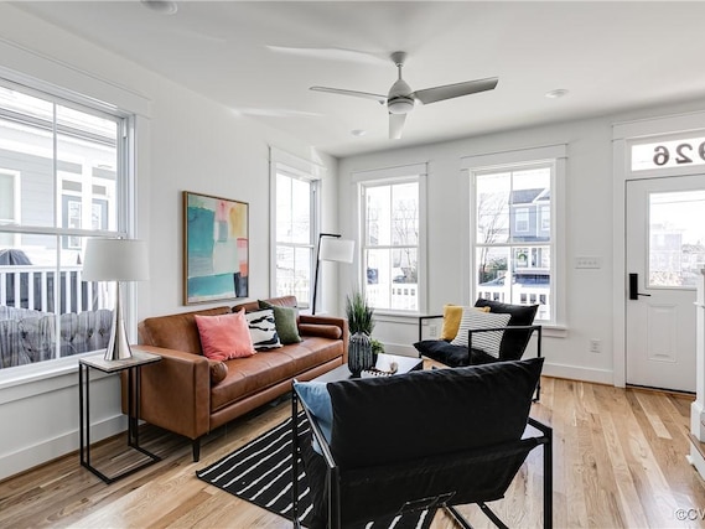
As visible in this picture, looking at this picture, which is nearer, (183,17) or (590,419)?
(183,17)

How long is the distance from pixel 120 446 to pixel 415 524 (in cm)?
200

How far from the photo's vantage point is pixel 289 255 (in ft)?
14.8

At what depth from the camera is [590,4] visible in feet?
6.86

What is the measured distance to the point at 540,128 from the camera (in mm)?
4042

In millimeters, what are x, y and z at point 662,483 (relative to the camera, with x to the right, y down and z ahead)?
(1709, 1210, 2083)

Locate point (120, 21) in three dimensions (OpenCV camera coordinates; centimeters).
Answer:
(-137, -144, 227)

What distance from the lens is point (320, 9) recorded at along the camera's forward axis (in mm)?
2131

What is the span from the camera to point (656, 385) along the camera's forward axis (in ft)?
11.7

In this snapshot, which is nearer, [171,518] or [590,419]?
[171,518]

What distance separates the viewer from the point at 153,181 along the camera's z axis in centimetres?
293

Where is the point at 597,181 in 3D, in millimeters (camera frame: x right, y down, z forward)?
(2457, -830, 3786)

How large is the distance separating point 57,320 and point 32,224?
62cm

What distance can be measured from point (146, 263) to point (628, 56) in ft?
11.6

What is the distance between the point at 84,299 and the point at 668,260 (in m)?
4.89

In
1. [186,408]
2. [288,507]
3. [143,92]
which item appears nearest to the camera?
[288,507]

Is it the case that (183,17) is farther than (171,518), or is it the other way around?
(183,17)

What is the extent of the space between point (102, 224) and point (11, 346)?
0.91 metres

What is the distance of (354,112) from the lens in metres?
3.62

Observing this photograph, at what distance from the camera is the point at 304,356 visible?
10.6 ft

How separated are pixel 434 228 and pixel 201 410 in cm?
331

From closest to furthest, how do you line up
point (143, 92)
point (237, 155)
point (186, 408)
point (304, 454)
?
point (304, 454)
point (186, 408)
point (143, 92)
point (237, 155)

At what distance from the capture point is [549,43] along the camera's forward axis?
8.15 ft
